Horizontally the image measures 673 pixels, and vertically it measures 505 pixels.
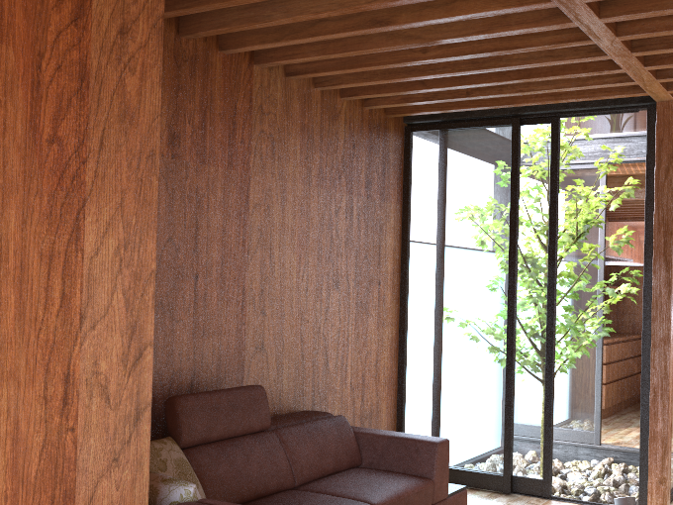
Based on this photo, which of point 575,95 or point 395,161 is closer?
point 575,95

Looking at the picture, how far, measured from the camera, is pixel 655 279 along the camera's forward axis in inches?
193

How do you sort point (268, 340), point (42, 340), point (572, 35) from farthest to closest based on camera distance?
point (268, 340) → point (572, 35) → point (42, 340)

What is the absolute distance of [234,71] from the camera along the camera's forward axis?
4.16 m

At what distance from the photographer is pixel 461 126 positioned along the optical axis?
555cm

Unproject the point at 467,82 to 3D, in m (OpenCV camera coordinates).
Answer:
(0.69, -0.89, 4.64)

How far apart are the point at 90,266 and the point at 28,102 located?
44 centimetres

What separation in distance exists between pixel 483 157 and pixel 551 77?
1.09m

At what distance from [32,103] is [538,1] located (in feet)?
6.54

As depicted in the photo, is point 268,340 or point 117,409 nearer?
point 117,409

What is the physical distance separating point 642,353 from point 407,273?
152cm

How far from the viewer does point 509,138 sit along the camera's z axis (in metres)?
5.39

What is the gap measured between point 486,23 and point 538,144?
5.82 feet

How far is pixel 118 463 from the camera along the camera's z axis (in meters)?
2.35

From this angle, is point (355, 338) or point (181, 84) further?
point (355, 338)

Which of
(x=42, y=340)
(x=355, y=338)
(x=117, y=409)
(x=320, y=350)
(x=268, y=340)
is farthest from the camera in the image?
(x=355, y=338)

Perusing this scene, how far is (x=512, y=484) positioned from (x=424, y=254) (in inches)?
59.5

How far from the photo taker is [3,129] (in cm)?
203

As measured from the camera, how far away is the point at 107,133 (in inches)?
91.0

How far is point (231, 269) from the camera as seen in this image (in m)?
4.15

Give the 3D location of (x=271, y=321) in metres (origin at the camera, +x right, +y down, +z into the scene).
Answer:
(-0.33, 0.35, 4.44)

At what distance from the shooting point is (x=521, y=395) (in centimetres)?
533

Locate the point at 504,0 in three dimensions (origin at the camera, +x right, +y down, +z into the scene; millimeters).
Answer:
(636, -956, 3369)
